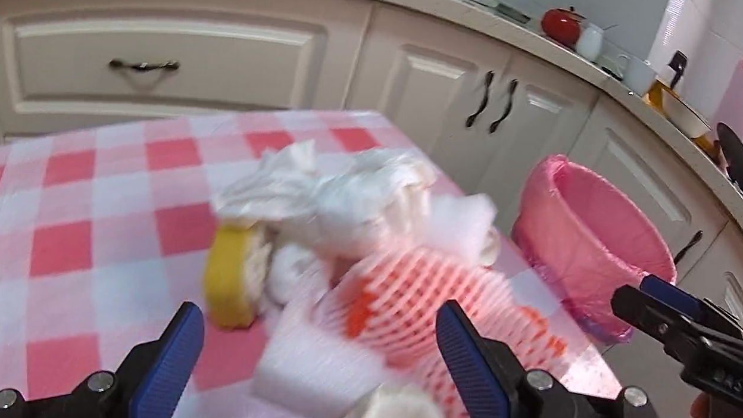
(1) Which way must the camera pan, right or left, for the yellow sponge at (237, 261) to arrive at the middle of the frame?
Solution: left
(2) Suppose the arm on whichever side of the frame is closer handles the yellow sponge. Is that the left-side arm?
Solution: yes
